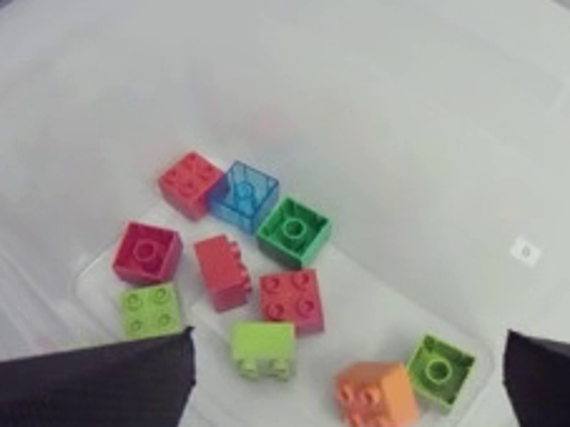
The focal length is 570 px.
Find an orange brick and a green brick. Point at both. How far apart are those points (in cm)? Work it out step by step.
Orange brick: pixel (375, 400), depth: about 26.5 cm
Green brick: pixel (292, 232), depth: about 32.9 cm
Offset across the image: about 9.1 cm
Depth offset = 32.9 - 26.5 = 6.4 cm
Straight-line distance = sqrt(offset across the image^2 + depth offset^2) = sqrt(9.1^2 + 6.4^2) = 11.1 cm
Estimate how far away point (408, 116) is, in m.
0.244
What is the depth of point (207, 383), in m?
0.294
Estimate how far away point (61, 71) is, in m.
0.246
